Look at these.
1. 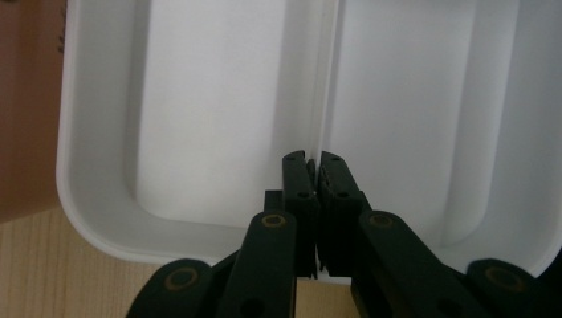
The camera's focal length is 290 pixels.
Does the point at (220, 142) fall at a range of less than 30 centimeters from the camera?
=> Yep.
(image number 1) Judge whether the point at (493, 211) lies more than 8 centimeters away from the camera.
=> Yep.
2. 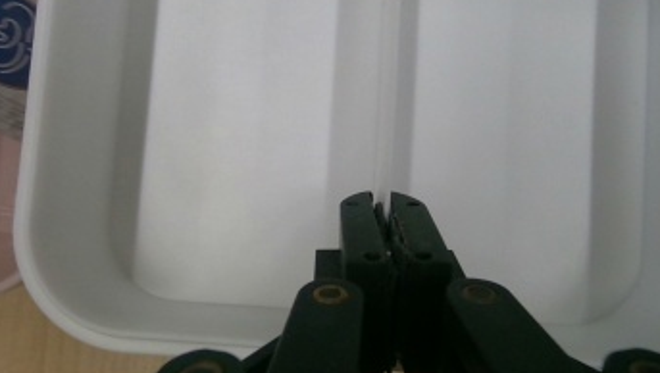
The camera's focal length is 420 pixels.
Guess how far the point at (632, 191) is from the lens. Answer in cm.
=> 17.5 centimeters.
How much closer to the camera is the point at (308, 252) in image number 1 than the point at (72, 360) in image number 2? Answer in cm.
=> 16.5 centimeters.
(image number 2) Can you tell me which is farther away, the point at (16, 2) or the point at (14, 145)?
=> The point at (14, 145).
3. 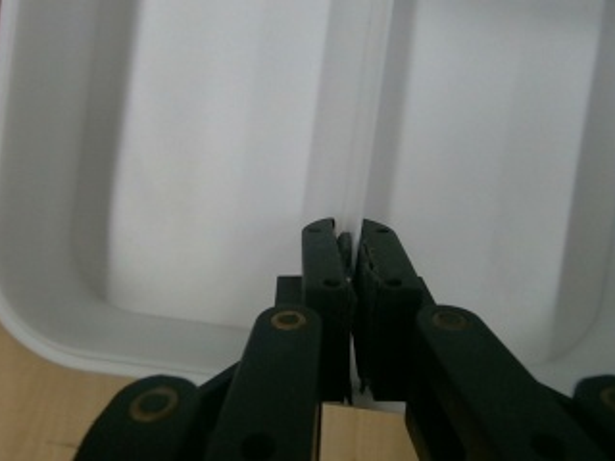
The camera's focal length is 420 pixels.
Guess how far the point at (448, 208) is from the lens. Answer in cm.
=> 17.9 centimeters.
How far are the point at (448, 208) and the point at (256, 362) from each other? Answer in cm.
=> 13.8 centimeters.
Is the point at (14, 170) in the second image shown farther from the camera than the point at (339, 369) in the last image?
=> Yep.
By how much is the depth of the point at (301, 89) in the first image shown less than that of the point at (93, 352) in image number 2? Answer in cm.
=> 7.4 centimeters.
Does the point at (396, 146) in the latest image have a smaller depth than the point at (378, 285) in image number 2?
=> Nope.
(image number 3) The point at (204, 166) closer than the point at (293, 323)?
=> Nope.
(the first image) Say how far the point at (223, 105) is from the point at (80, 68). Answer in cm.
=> 7.4 centimeters.
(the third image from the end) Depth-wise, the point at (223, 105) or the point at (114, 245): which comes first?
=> The point at (114, 245).
